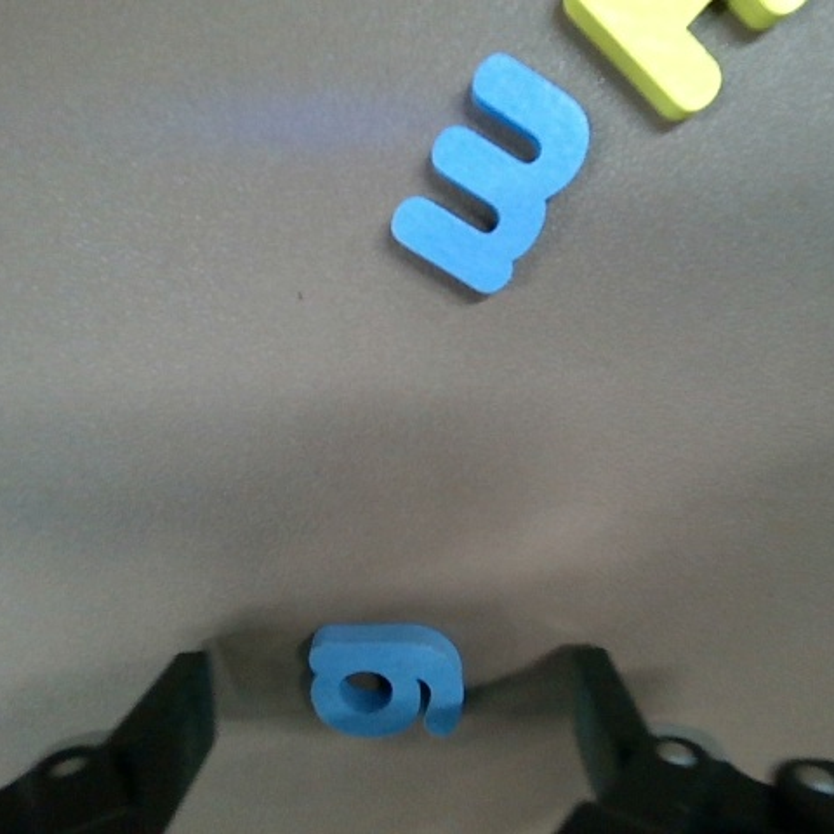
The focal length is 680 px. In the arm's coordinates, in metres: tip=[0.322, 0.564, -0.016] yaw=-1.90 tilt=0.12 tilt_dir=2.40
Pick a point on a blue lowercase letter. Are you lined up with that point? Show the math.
Blue lowercase letter: at (386, 681)
Spot straight below the gripper: (393, 664)
Gap right in the image ~ 0.000 m
Gap up in the image ~ 0.004 m
Image right, in the arm's axes = (cos(yaw), sin(yaw)) = (cos(-1.90), sin(-1.90)) = (-0.323, -0.946)
Image up, in the arm's axes = (-sin(yaw), cos(yaw)) = (0.946, -0.323)
Move = gap right * image right + gap up * image up = 0.000 * (-0.323, -0.946) + 0.004 * (0.946, -0.323) = (0.004, -0.001) m
Goal = tip + move = (0.322, 0.564) + (0.004, -0.001) = (0.326, 0.563) m
Length of the move = sqrt(0.004**2 + (-0.001)**2) = 0.004 m
Lined up (within 0.02 m)? 0.004 < 0.02, so yes
